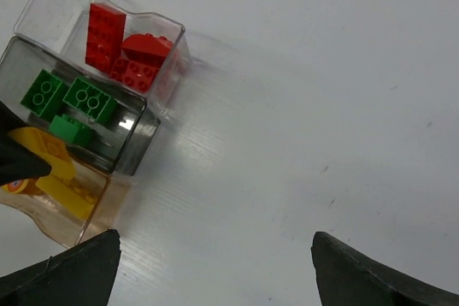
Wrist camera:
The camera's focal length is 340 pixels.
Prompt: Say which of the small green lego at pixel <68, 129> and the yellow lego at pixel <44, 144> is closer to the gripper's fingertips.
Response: yellow lego

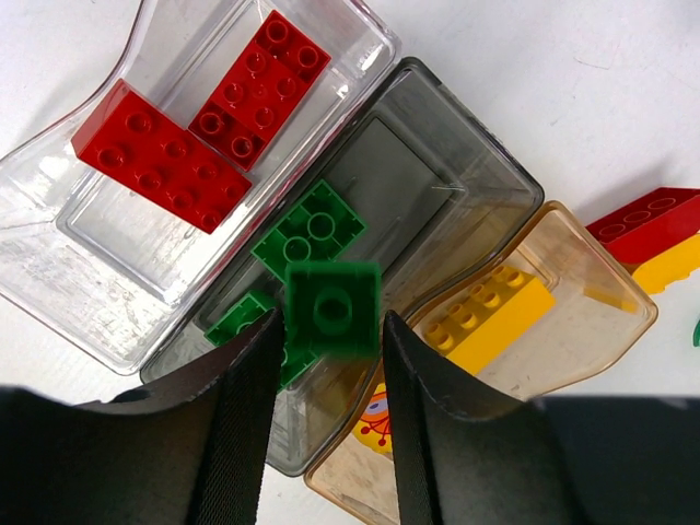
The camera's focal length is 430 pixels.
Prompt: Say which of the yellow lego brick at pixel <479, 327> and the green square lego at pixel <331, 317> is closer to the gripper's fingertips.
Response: green square lego

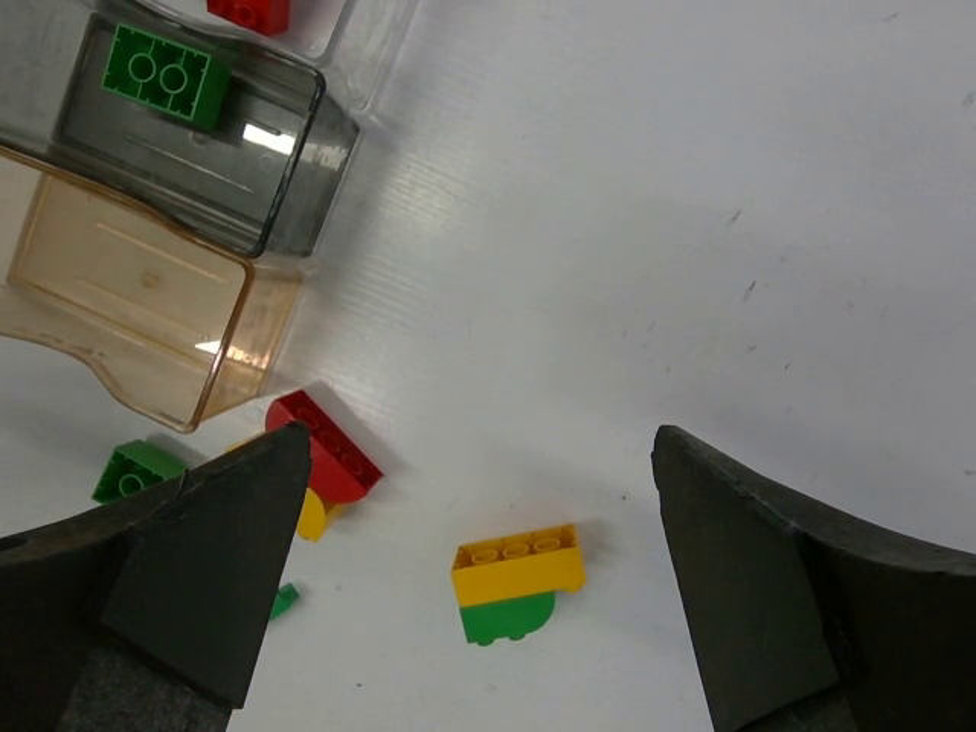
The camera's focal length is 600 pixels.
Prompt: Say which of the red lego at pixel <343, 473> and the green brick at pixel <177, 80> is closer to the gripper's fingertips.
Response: red lego

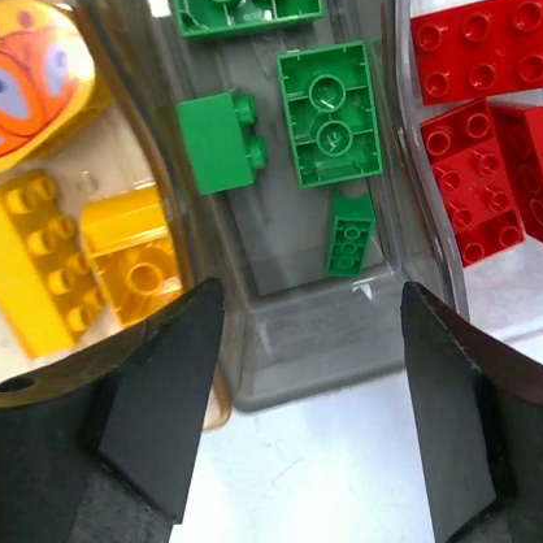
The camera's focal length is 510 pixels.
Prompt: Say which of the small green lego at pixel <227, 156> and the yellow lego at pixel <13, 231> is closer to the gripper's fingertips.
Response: small green lego

